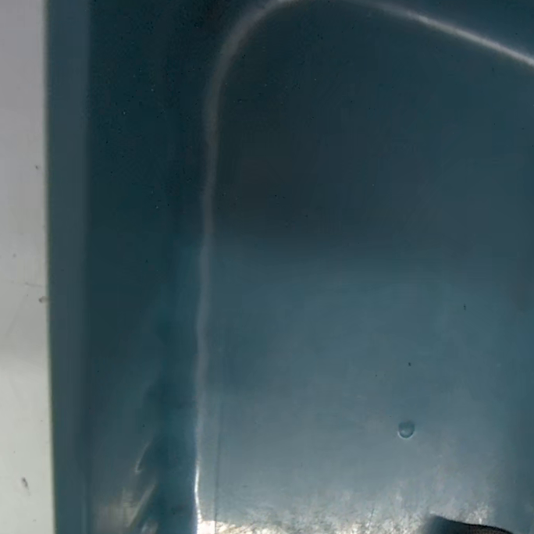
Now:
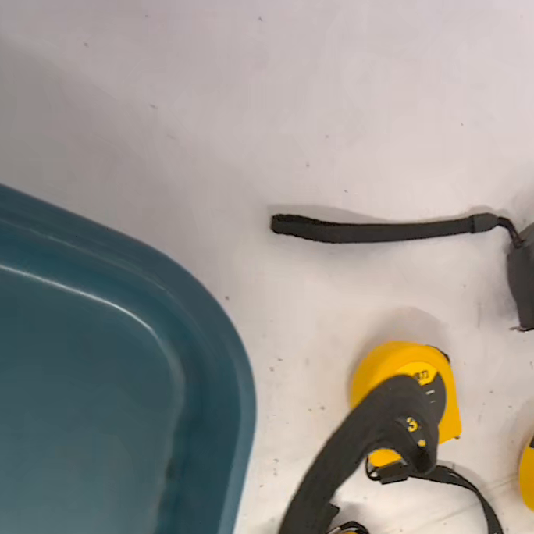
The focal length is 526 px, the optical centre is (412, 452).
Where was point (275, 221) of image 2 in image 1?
out of view
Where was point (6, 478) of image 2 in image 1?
[463, 330]
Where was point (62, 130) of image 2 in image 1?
out of view
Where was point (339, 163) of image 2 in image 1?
out of view
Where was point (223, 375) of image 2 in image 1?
out of view
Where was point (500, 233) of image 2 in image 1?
out of view
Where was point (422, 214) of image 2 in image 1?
out of view
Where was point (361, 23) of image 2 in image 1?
out of view
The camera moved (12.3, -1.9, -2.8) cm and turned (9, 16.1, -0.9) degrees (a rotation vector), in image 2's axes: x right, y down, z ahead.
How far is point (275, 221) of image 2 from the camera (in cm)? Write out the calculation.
In image 1: out of view, so can't triangulate
Estimated depth ≈ 22.8 cm
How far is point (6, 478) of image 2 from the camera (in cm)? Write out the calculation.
In image 1: (463, 330)
Lens distortion: small, but non-square pixels can throw off triangulation
Estimated depth ≈ 20.0 cm
